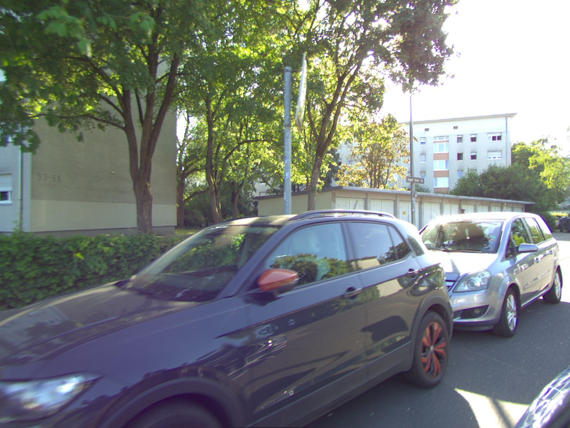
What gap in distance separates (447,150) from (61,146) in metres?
54.2

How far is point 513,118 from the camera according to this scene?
176ft

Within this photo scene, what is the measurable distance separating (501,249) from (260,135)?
11732 mm

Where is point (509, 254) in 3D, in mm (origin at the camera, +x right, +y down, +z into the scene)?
(3018, 526, 4883)

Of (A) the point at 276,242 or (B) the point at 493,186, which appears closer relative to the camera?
(A) the point at 276,242

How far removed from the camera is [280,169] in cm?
2446

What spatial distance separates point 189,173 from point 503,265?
40.4m

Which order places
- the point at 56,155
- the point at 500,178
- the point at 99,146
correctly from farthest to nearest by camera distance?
the point at 500,178 > the point at 99,146 > the point at 56,155

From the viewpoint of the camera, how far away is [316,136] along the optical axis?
11757 mm

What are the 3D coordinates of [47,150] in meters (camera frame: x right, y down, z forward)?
(-10.68, -2.75, 15.48)

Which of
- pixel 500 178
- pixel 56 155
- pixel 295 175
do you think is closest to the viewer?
pixel 56 155

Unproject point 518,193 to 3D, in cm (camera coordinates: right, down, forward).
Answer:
(2385, -207, 3701)

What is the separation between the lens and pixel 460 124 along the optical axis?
55.6 metres

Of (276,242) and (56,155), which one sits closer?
(276,242)

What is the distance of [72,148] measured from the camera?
16763 millimetres

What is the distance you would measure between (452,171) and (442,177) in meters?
5.75

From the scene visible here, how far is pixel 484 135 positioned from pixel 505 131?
9.22ft

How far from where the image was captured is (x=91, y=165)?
58.5 ft

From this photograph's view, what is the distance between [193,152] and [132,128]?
10.2 metres

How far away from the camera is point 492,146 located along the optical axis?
54275 millimetres

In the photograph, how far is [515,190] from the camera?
3748 cm

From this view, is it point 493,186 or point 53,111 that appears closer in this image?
point 53,111

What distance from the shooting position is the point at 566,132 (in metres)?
55.4
